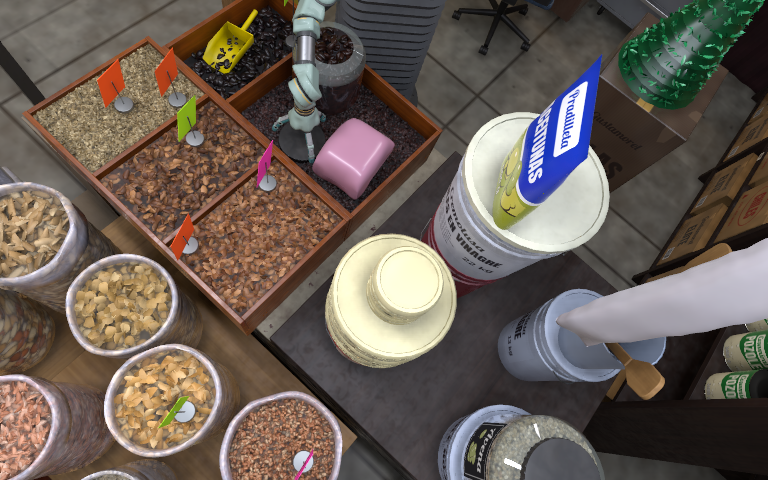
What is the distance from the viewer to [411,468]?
4.646 ft

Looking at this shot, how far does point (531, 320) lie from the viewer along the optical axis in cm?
137.4

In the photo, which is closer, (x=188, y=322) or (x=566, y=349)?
(x=566, y=349)

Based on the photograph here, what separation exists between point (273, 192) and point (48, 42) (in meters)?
2.066

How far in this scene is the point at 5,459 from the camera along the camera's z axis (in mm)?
1141

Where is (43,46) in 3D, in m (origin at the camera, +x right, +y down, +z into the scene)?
(-1.812, -1.030, 2.527)

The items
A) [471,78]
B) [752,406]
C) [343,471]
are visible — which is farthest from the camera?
[471,78]

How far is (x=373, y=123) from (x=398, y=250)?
783mm

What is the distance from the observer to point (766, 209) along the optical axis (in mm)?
2060

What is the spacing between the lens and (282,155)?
1450 mm

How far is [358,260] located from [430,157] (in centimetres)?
88.6

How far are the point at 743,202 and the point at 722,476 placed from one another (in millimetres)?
1386

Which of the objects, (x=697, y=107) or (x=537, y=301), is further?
(x=537, y=301)

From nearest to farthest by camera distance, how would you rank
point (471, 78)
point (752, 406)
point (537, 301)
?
point (752, 406) → point (537, 301) → point (471, 78)

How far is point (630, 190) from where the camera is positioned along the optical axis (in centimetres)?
290.6

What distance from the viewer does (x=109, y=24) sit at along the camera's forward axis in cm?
264.2

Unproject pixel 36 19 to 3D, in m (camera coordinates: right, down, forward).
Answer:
(-1.883, -1.195, 2.572)

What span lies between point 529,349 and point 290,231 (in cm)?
76.6

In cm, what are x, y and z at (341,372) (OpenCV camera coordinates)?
(-13.2, 41.1, 147.2)

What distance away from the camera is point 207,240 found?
1324mm

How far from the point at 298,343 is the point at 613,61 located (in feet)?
4.076

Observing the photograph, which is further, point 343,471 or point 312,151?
point 343,471

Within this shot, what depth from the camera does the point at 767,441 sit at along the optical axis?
53.53 inches
